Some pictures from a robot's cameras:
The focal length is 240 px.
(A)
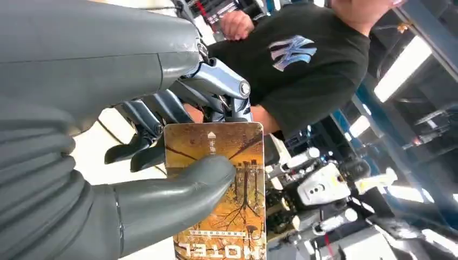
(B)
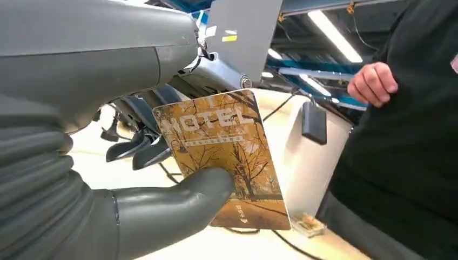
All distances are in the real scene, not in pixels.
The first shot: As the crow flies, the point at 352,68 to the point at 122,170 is 608 mm.
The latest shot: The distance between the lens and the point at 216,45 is 682 mm.
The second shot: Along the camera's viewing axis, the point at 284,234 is 431 mm out.
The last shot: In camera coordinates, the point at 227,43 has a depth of 662 mm.
